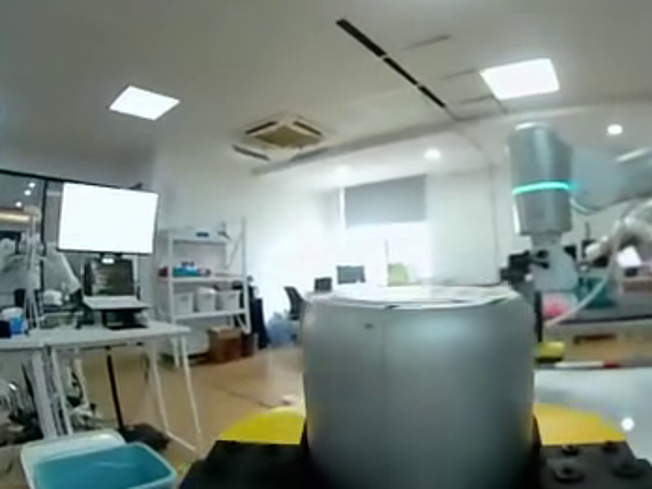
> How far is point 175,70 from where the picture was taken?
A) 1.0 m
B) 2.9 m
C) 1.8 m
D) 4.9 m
B
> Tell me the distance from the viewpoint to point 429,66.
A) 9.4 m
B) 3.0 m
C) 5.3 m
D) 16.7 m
B
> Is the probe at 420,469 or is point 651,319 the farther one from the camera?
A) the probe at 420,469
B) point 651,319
B
